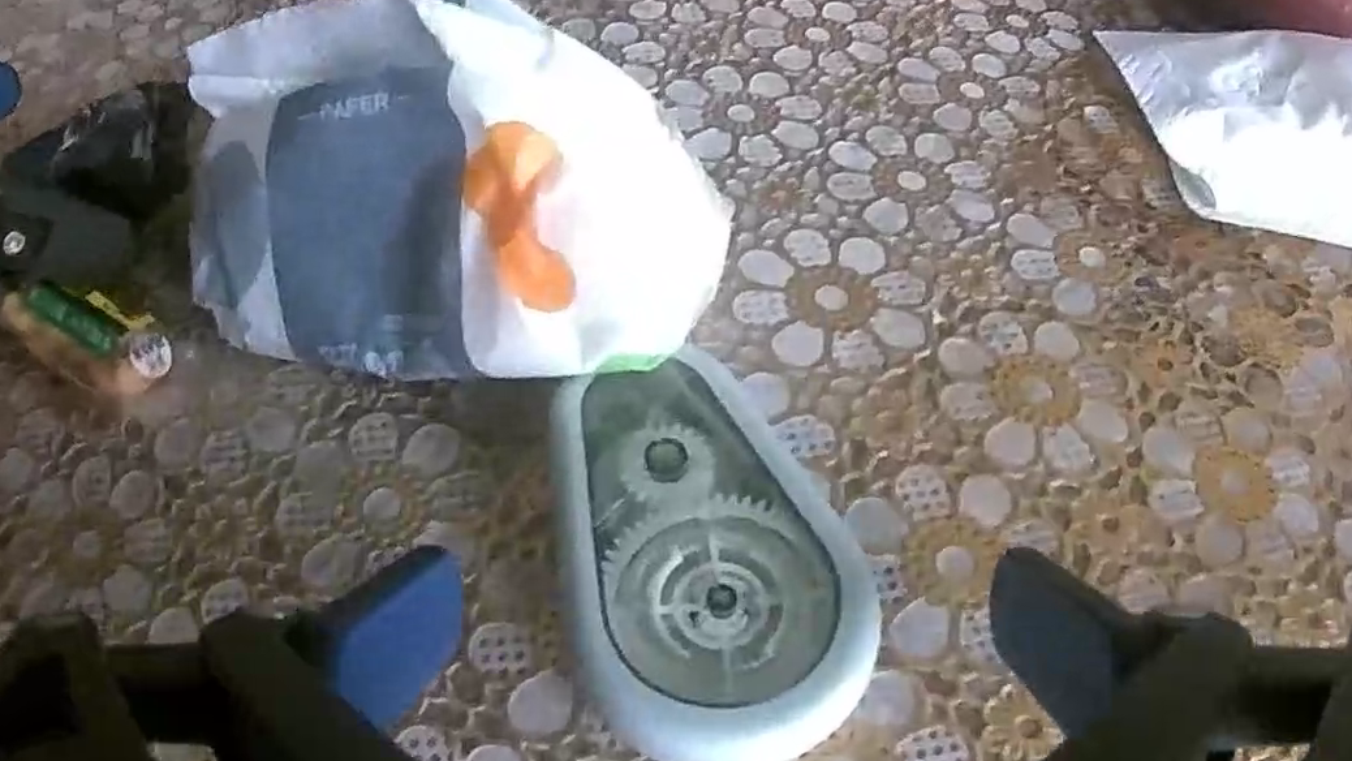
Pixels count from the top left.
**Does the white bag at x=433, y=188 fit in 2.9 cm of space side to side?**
No

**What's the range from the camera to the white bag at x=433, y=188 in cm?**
16.9 cm

